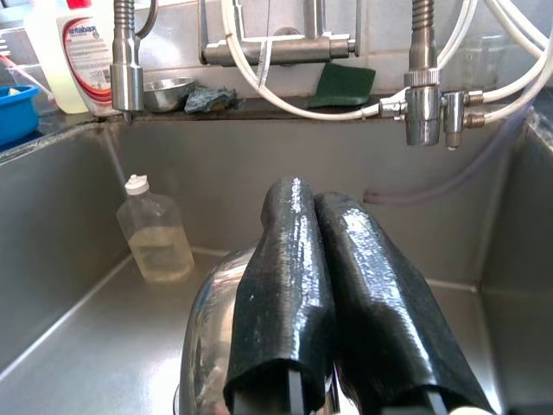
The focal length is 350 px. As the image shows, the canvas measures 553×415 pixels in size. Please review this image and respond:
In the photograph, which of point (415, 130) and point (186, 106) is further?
point (186, 106)

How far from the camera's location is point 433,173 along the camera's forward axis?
14.63 inches

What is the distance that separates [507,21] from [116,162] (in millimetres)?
505

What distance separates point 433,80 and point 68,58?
18.40 inches

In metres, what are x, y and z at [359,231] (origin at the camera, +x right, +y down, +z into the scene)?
(0.016, 0.006, 0.069)

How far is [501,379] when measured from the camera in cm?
30.4

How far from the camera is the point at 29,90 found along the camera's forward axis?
1.392 feet

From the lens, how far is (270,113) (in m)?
0.41

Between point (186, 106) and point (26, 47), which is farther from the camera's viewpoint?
point (26, 47)

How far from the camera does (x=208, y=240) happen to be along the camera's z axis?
545 mm

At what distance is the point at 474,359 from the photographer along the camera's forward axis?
0.35 metres

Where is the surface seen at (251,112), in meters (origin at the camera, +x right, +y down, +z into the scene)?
(-0.030, -0.110, 0.421)

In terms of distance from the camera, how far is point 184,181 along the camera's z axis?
19.69 inches

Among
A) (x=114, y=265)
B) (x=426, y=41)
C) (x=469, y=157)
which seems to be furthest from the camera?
(x=114, y=265)

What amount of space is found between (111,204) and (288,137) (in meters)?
0.30

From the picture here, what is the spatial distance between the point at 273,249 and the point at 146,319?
1.501ft

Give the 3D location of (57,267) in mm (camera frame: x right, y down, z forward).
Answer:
(-290, 86, 454)

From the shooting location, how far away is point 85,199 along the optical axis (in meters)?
0.49

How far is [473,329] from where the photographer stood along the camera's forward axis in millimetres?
374

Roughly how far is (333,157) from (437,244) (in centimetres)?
16.2

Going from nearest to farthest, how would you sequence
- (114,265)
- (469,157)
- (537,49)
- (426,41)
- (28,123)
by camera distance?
(426,41)
(537,49)
(469,157)
(28,123)
(114,265)

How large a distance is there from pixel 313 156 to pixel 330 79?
94 mm

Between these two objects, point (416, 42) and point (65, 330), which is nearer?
point (416, 42)
